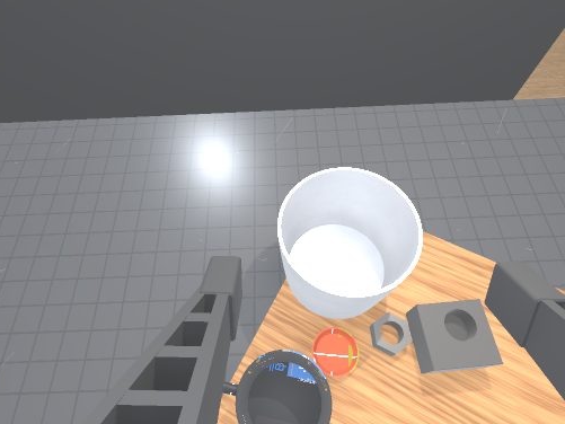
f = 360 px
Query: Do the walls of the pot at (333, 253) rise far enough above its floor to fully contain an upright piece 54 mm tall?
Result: yes
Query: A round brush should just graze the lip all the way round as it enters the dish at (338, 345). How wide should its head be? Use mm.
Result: 49 mm
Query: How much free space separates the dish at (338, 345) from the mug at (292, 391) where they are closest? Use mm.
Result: 8 mm
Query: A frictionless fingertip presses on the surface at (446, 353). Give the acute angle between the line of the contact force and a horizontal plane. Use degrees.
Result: 90 degrees
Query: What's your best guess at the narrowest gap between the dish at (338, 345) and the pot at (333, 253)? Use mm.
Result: 11 mm
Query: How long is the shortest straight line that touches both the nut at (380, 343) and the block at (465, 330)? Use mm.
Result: 7 mm
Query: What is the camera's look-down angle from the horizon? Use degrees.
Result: 62 degrees
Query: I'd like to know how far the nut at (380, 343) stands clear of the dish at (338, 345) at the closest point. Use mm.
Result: 18 mm
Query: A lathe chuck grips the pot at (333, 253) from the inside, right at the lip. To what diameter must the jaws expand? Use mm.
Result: 132 mm
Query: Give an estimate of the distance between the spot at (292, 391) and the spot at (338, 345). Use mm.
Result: 71 mm
